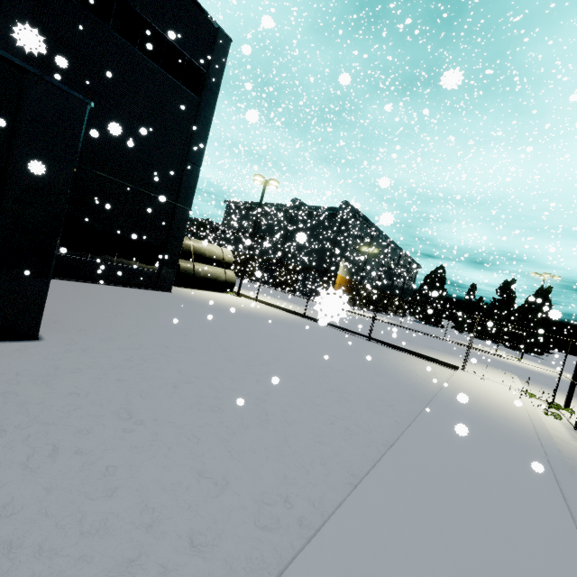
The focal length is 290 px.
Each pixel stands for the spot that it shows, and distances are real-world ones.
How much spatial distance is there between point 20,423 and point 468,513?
230 inches

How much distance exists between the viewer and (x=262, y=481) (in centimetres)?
364

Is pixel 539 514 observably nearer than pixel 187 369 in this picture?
Yes

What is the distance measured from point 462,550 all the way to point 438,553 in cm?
36

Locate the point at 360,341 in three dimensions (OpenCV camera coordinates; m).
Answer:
(4.26, 3.13, 17.14)

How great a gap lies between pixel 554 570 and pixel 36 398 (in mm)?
6831

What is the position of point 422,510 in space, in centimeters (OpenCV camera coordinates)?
(169, 280, 363)

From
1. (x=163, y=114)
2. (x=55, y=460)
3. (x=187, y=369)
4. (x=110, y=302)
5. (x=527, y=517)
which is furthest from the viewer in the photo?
(x=163, y=114)

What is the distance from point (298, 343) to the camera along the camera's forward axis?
40.0 ft

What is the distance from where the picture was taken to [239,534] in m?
2.86

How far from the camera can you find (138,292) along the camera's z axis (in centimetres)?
1456

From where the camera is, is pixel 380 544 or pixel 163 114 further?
pixel 163 114

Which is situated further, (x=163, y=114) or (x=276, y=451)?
(x=163, y=114)

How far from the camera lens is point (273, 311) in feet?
67.7

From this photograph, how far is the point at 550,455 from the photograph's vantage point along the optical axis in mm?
6508

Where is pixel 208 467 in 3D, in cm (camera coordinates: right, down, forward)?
(-101, 227, 366)

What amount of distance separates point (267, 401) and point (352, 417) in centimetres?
188

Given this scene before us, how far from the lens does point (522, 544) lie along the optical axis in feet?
11.4

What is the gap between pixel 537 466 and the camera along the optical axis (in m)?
3.89

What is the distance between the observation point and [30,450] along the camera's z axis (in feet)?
10.6

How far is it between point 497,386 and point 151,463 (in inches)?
592

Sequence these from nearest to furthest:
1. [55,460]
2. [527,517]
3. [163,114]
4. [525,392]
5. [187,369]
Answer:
[55,460] < [527,517] < [187,369] < [525,392] < [163,114]

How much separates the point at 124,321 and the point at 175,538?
7.69m
